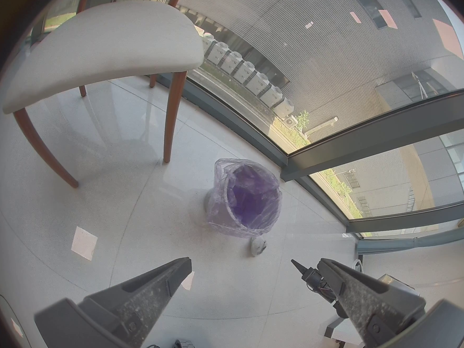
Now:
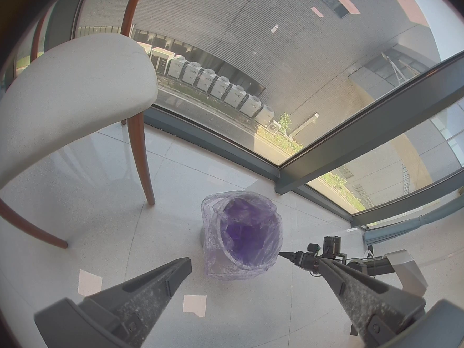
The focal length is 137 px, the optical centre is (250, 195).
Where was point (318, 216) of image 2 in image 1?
[316, 212]
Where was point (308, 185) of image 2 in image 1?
[313, 180]
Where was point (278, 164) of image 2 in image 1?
[288, 153]
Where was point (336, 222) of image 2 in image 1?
[333, 224]
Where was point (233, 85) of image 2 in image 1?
[258, 73]
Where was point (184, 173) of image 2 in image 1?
[200, 141]
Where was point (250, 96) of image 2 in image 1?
[272, 87]
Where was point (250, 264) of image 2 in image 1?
[247, 225]
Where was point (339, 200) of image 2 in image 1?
[340, 202]
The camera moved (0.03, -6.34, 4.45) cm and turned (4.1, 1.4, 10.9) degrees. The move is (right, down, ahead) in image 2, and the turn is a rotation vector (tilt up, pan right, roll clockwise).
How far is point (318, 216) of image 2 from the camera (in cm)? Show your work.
Match in image 1: (316, 212)
Lens distortion: too large to triangulate
Depth by eye ≈ 109.2 cm
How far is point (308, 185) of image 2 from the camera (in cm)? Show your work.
Match in image 1: (313, 180)
Lens distortion: small
Without the rotation = (313, 180) rotated by (-4.1, -1.4, -10.9) degrees = (306, 179)
Shift in y = 179 − 185 = -6 px, too small to triangulate
Depth by eye ≈ 104.7 cm
